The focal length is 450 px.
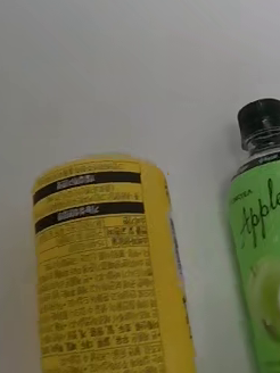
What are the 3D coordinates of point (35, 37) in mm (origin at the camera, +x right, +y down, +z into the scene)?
(-64, -92, 273)

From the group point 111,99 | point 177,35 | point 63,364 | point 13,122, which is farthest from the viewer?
point 177,35

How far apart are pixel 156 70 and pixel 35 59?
0.081 m

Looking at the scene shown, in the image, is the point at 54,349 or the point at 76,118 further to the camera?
the point at 76,118

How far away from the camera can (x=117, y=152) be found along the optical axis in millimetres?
266

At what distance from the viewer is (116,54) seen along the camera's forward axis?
0.293m

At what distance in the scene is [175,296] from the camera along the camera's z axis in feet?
0.586

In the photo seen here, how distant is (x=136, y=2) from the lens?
318 mm

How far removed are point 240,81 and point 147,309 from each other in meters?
0.217

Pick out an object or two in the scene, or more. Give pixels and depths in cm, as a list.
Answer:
- yellow-labelled bottle [110,323]: 16.4 cm

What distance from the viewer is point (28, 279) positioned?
0.720ft

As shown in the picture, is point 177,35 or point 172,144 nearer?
point 172,144

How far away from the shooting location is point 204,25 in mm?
337

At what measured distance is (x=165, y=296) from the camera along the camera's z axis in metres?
0.174

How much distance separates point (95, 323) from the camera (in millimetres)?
164

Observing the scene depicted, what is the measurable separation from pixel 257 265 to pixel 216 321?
0.144 ft

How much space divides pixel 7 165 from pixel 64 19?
0.365 feet

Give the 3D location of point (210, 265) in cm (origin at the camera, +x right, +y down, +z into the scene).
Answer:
(4.1, 4.6, 26.2)
